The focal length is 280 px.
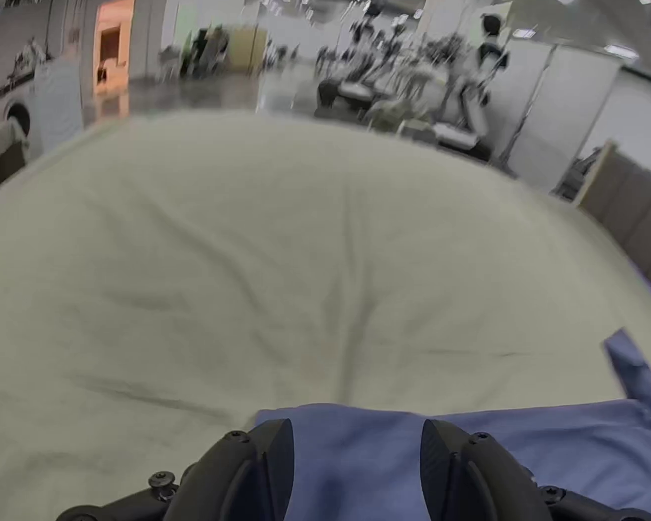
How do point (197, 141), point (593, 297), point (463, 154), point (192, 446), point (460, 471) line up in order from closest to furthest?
point (460, 471)
point (192, 446)
point (593, 297)
point (197, 141)
point (463, 154)

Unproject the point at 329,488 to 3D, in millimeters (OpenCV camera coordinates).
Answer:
(-1, 134, 131)

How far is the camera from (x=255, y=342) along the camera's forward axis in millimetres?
209

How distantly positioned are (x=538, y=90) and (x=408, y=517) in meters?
3.81

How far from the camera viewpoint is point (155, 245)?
0.28m

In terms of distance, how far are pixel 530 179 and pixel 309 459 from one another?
3380 millimetres

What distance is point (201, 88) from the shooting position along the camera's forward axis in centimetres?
420.1

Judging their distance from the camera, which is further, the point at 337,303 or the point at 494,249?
the point at 494,249

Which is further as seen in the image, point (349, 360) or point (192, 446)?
point (349, 360)

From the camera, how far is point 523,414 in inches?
7.07

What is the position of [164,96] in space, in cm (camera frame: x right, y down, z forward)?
(-267.2, -276.2, 375.2)

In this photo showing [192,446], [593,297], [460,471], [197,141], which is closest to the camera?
[460,471]

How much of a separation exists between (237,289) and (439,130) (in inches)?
95.50

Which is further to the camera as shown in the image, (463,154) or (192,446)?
(463,154)

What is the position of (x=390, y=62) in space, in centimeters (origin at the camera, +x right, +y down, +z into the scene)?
(95.9, -333.2, 392.8)

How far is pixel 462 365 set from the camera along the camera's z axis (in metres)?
0.22

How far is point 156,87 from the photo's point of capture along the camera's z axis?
14.457 ft

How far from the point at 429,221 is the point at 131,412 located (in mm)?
430

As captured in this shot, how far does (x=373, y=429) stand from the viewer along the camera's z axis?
0.535ft

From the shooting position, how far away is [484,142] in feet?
7.08

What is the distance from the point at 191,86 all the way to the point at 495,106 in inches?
200.50

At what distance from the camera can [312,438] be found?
154 mm

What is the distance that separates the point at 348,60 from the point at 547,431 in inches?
156.34
